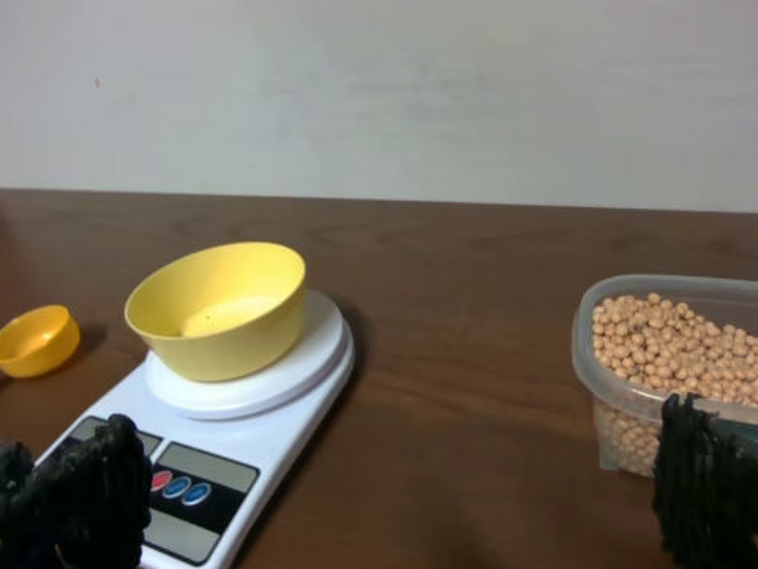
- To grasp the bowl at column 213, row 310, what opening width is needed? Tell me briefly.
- Around 11.2 centimetres, I'd say.
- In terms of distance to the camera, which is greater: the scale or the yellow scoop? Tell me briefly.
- I'd go with the yellow scoop.
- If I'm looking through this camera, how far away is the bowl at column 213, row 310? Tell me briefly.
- It's roughly 38.0 centimetres from the lens.
